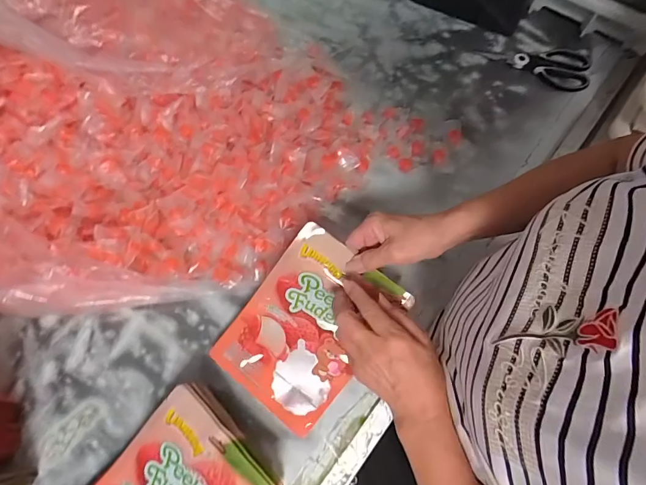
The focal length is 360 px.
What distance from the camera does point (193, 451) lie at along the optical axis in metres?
0.379

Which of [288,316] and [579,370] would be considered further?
[288,316]

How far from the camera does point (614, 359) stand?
201 millimetres

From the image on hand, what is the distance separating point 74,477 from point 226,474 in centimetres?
20.6

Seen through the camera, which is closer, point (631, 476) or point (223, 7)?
point (631, 476)

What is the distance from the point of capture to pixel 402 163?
0.557 metres

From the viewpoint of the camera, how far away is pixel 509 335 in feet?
0.859

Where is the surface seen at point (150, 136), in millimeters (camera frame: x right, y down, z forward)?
(-260, -159, 543)

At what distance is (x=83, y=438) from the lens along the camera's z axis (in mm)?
439

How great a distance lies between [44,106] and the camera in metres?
0.507

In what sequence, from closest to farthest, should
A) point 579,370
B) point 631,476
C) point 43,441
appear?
point 631,476 → point 579,370 → point 43,441

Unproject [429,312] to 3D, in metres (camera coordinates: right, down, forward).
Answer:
(0.140, 0.092, 0.473)

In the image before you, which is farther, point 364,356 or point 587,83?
point 587,83

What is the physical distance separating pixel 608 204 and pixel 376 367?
227 millimetres

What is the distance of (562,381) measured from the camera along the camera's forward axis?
0.220 m

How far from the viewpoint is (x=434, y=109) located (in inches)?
23.90

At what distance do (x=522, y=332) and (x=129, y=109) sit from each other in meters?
0.587

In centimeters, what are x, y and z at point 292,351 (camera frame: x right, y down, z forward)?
(-3.8, 13.5, 44.9)

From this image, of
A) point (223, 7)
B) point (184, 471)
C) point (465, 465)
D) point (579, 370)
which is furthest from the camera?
point (223, 7)

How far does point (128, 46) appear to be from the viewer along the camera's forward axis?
1.654ft

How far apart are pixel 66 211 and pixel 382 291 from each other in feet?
1.411

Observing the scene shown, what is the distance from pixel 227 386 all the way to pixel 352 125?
16.67 inches

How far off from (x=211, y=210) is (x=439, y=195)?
33.9cm
